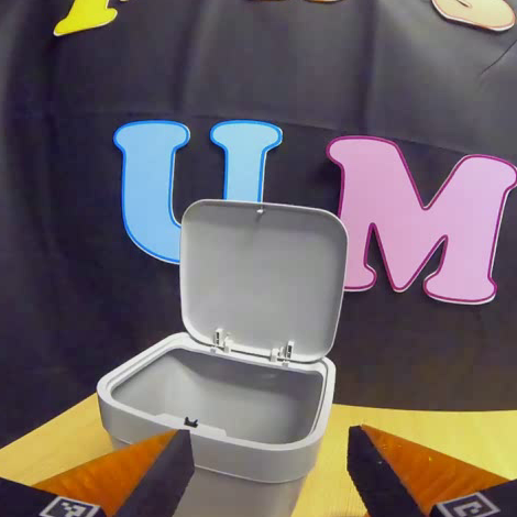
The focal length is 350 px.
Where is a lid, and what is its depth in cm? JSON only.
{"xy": [263, 249], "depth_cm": 38.6}
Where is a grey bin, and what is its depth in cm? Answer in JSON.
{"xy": [213, 384], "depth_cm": 45.4}
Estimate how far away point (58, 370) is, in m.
0.836
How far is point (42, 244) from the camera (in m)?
0.735
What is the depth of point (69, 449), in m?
0.482
